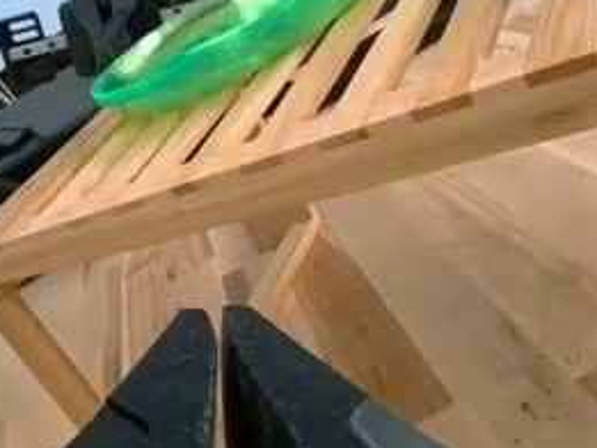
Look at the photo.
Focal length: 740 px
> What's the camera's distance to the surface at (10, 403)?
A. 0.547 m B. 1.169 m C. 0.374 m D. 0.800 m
A
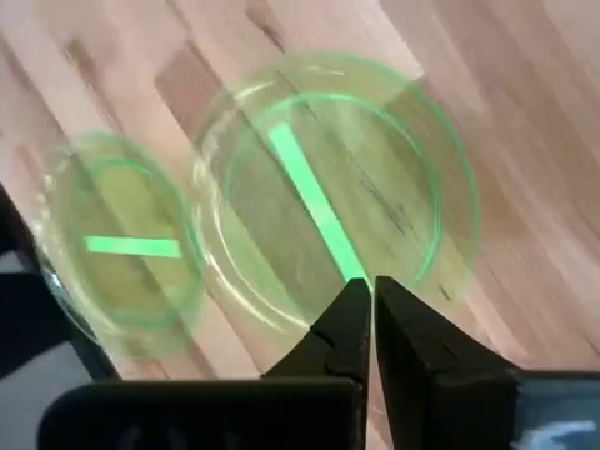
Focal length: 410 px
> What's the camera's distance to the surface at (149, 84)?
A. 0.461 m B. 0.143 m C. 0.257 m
C
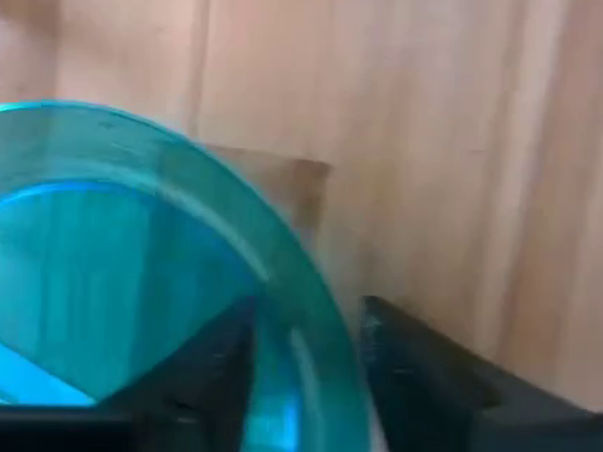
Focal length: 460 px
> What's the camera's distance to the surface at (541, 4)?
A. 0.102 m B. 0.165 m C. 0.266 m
A
